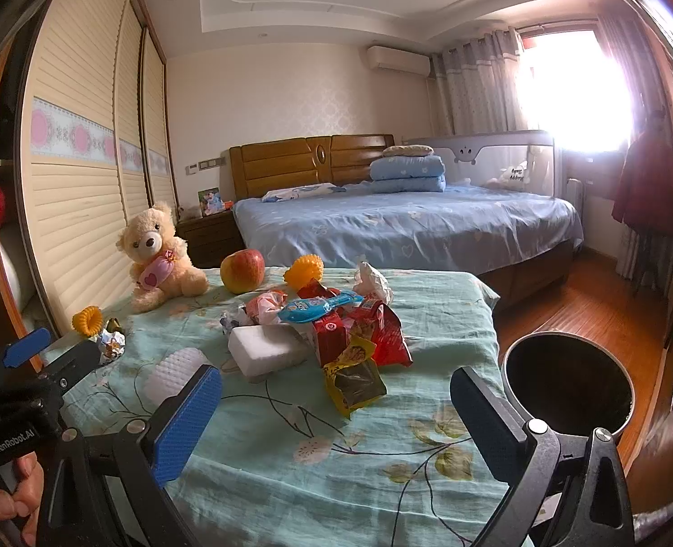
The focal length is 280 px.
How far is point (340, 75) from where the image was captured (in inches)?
93.85

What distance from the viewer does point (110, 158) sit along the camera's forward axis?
808mm

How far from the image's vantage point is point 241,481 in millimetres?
156

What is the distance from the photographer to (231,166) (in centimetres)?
223.9

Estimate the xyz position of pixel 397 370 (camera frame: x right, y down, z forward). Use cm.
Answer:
(6.2, 9.8, 26.6)

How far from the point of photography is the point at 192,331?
381 millimetres

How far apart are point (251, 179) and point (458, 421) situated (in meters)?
2.46

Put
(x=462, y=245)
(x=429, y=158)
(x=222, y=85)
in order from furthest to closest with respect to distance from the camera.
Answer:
(x=222, y=85) > (x=429, y=158) > (x=462, y=245)

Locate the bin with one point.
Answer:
(567,381)

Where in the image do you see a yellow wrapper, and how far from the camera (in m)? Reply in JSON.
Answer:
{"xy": [353, 376], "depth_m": 0.215}

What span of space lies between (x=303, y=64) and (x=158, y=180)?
1.81 meters

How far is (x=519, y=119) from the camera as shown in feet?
6.03

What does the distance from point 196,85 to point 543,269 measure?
9.834 ft

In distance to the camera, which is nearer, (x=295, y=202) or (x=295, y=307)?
(x=295, y=307)

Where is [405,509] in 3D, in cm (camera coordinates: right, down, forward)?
(4.6, 15.2, 12.7)

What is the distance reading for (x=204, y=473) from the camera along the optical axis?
0.527 feet

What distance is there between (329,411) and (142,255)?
463mm

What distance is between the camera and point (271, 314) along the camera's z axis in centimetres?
29.2

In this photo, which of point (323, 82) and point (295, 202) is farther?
point (323, 82)
